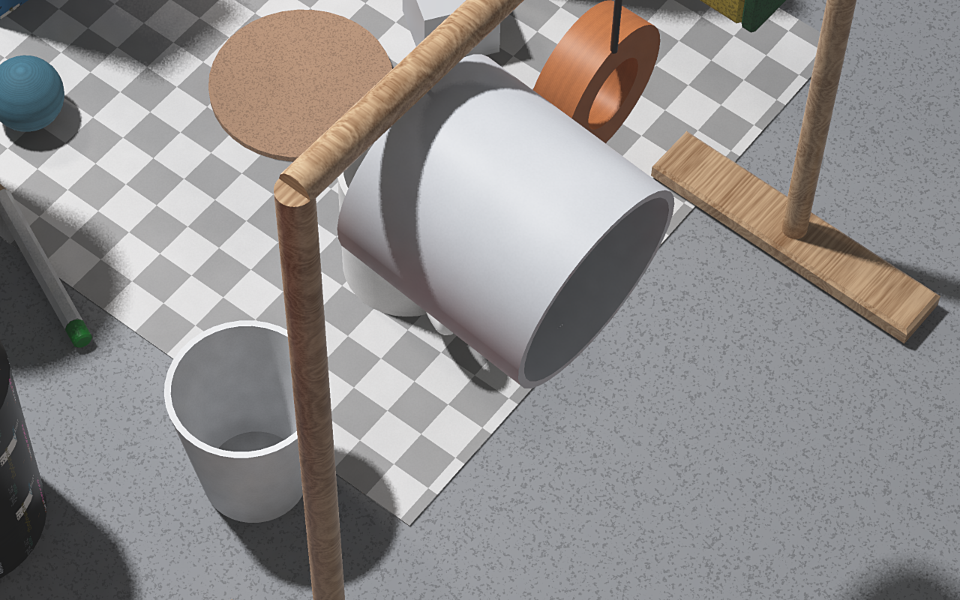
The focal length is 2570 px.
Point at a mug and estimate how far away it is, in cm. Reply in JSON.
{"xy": [505, 220], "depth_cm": 82.5}
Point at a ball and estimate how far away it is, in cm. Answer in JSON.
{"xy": [29, 93], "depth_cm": 132.4}
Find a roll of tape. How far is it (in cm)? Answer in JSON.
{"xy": [599, 72], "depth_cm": 96.5}
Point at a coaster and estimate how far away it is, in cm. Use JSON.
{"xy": [292, 79], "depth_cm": 137.0}
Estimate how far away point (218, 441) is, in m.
1.246
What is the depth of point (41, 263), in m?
1.299
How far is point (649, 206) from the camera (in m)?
0.874
